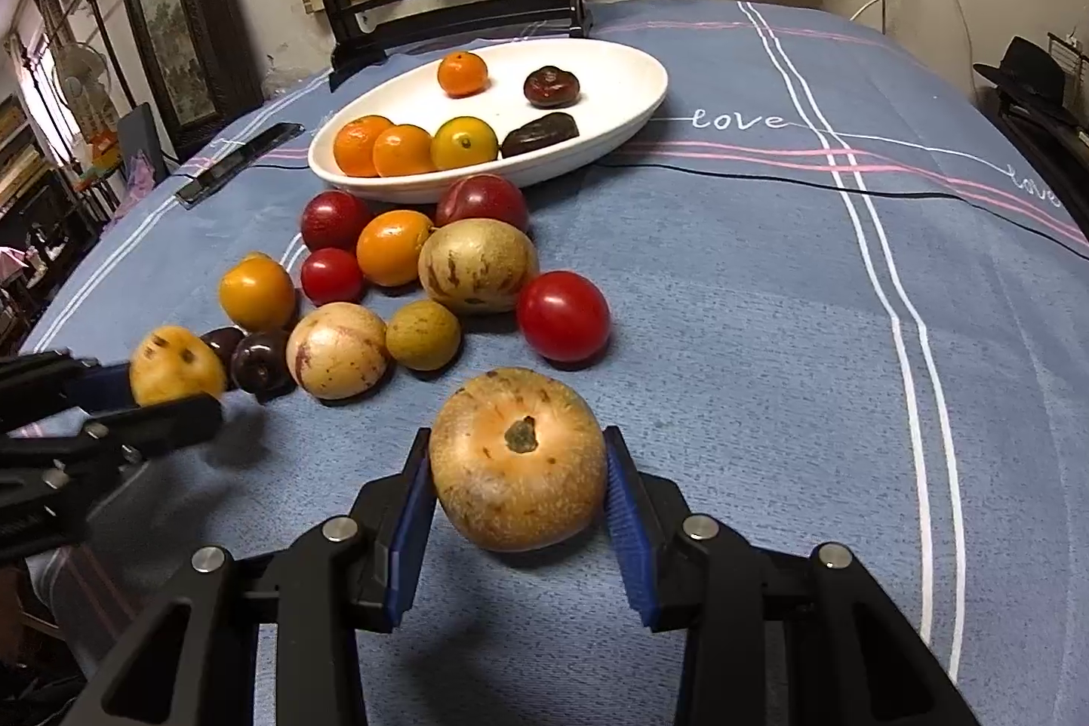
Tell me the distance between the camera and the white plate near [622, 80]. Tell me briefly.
I'd estimate 12.0 inches.
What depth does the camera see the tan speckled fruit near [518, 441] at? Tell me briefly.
Depth: 3.9 inches.
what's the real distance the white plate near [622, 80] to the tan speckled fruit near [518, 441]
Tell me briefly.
Around 11.9 inches.
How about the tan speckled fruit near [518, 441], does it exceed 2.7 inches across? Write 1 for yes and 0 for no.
0
